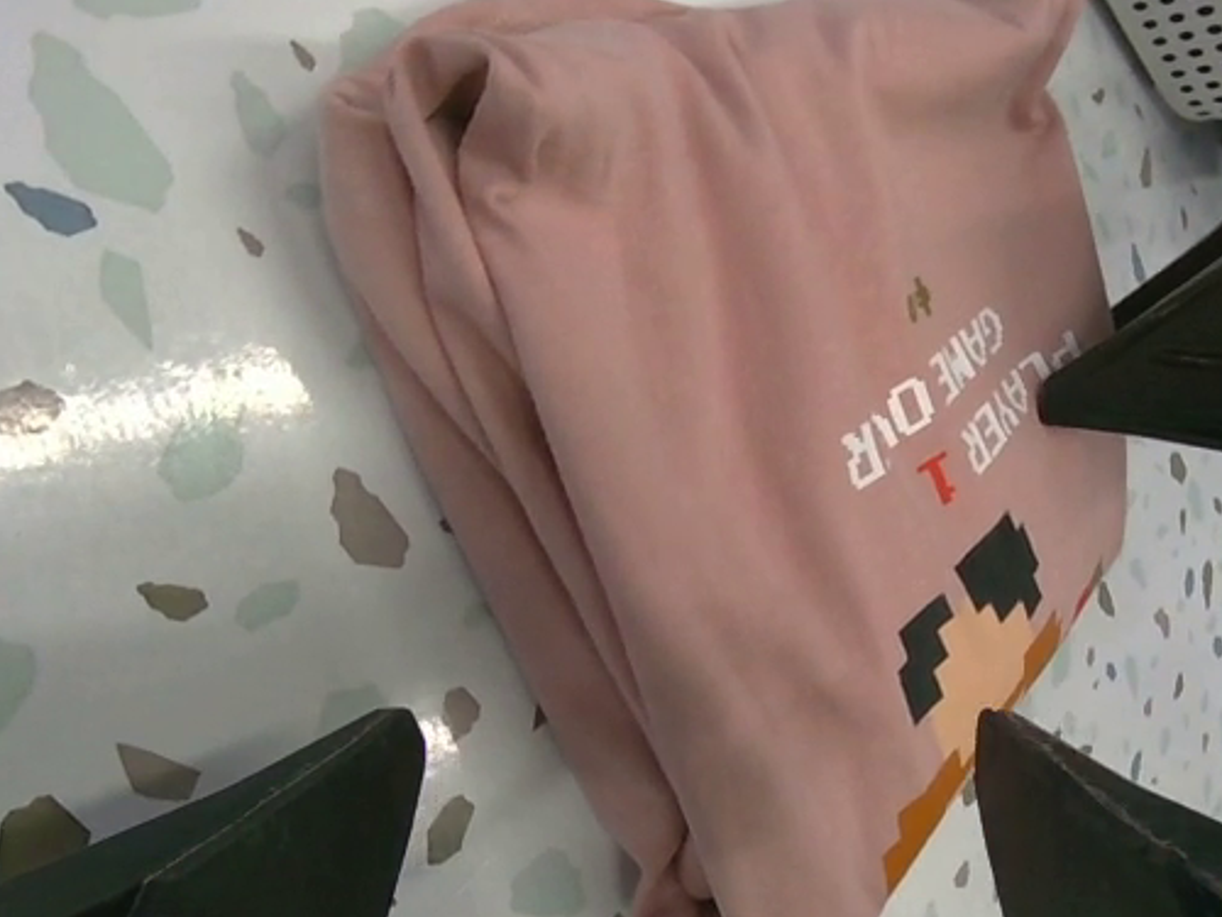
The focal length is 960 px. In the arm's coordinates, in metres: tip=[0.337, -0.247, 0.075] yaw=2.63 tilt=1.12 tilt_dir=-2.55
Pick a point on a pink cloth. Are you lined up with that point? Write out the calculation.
Pink cloth: at (722, 289)
Spot straight below the gripper: (483, 713)
Offset right in the image ≈ 0.029 m
Offset up in the image ≈ 0.086 m
Image right, in the arm's axes = (cos(yaw), sin(yaw)) = (cos(2.63), sin(2.63)) = (-0.872, 0.490)
Image up, in the arm's axes = (-sin(yaw), cos(yaw)) = (-0.490, -0.872)
Move = offset right × image right + offset up × image up = 0.029 × (-0.872, 0.490) + 0.086 × (-0.490, -0.872) = (-0.067, -0.061) m
Target = tip + move = (0.337, -0.247) + (-0.067, -0.061) = (0.270, -0.308) m
Distance to move = √((-0.067)² + (-0.061)²) = 0.091 m
Lined up (within 0.02 m)? 0.091 ≥ 0.02, so no
